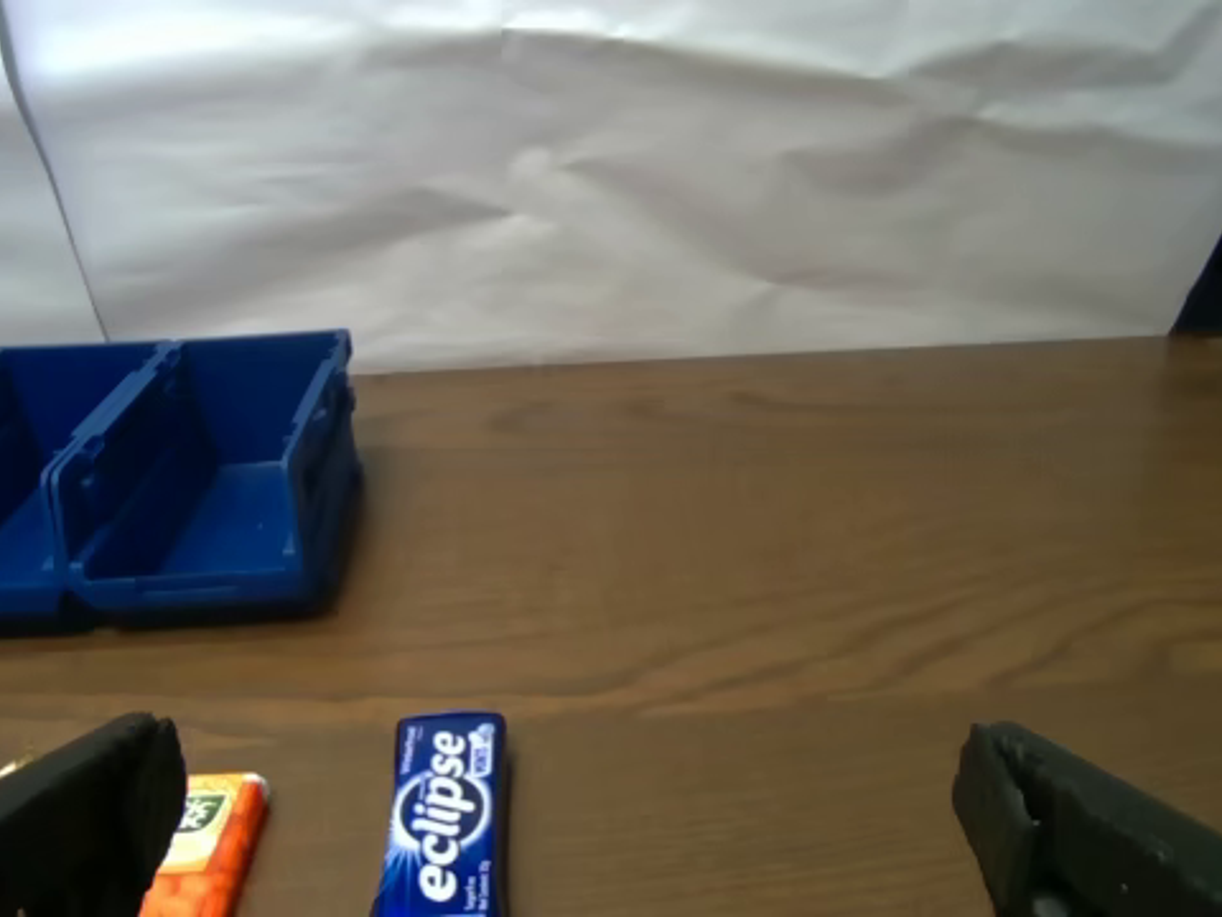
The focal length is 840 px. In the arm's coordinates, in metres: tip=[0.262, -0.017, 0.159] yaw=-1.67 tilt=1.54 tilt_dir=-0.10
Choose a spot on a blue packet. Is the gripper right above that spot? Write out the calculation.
Blue packet: at (444, 849)
Going straight down, the gripper lands: below the picture
Error right in the picture: about -0.046 m
Error up in the picture: about 0.087 m
Picture right, in the arm's axes = (cos(yaw), sin(yaw)) = (cos(-1.67), sin(-1.67)) = (-0.099, -0.995)
Picture up, in the arm's axes = (-sin(yaw), cos(yaw)) = (0.995, -0.099)
Move = error right * picture right + error up * picture up = -0.046 * (-0.099, -0.995) + 0.087 * (0.995, -0.099) = (0.091, 0.037) m
New position = tip + move = (0.262, -0.017) + (0.091, 0.037) = (0.353, 0.020) m
Length of the move = sqrt(0.091^2 + 0.037^2) = 0.098 m
Lined up (within 0.02 m)? 0.098 >= 0.02, so no
